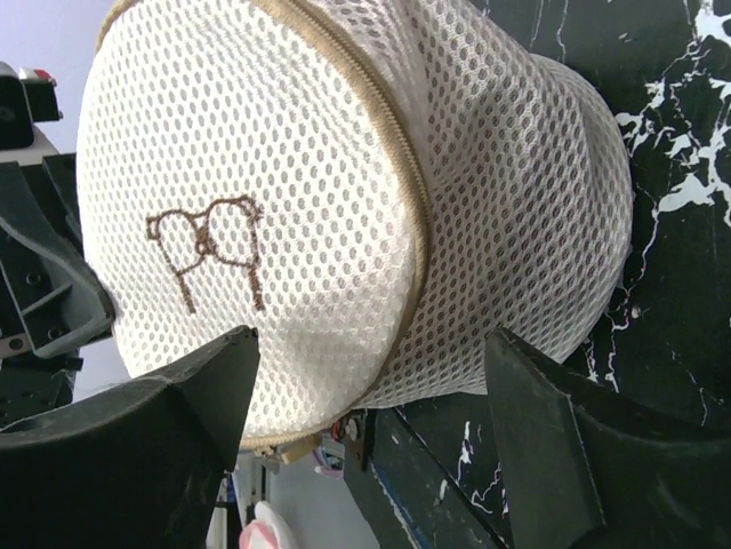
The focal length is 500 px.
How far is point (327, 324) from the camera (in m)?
0.149
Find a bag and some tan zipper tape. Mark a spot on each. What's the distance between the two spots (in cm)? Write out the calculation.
Bag: at (354, 182), depth: about 13.3 cm
Tan zipper tape: at (384, 109), depth: about 12.3 cm
Offset across the image: about 1.8 cm
Depth offset = 13.3 - 12.3 = 1.0 cm
Straight-line distance = sqrt(offset across the image^2 + depth offset^2) = sqrt(1.8^2 + 1.0^2) = 2.1 cm
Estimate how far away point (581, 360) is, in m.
0.207
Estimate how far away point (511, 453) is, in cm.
11.3
